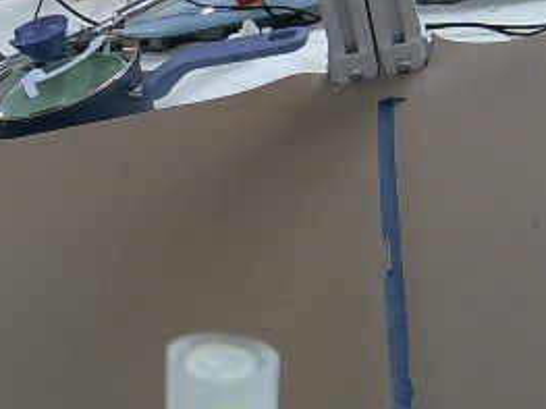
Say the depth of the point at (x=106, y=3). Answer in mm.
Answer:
The depth is 1295 mm.
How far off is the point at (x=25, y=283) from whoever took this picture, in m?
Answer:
Around 0.598 m.
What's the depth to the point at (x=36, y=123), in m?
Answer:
I'd estimate 0.837 m.
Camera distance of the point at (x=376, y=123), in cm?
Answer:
65.6 cm, roughly.
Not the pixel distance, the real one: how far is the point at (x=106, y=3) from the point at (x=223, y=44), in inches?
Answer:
Just about 19.4 in.
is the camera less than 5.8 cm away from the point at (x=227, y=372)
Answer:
no
